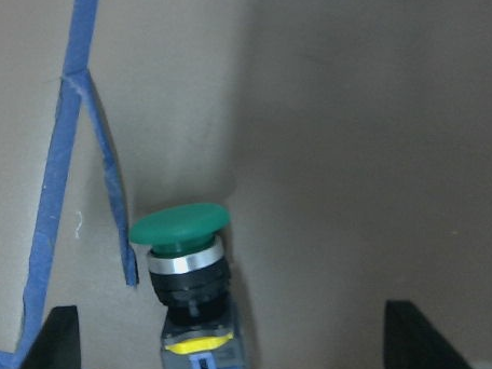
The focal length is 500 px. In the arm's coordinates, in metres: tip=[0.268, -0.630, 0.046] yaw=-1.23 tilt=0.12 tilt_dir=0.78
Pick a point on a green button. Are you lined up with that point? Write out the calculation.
Green button: pixel (181, 230)
Going straight down, the gripper lands at: (226, 293)
Error right in the picture ≈ -0.016 m
Error up in the picture ≈ 0.025 m
Picture right, in the arm's axes = (cos(yaw), sin(yaw)) = (cos(-1.23), sin(-1.23)) = (0.334, -0.942)
Picture up, in the arm's axes = (-sin(yaw), cos(yaw)) = (0.942, 0.334)
Move = error right × picture right + error up × picture up = -0.016 × (0.334, -0.942) + 0.025 × (0.942, 0.334) = (0.018, 0.023) m
New position = tip + move = (0.268, -0.630) + (0.018, 0.023) = (0.286, -0.607) m
Length of the move = √(0.018² + 0.023²) = 0.029 m
Lined up (within 0.02 m)? 0.029 ≥ 0.02, so no
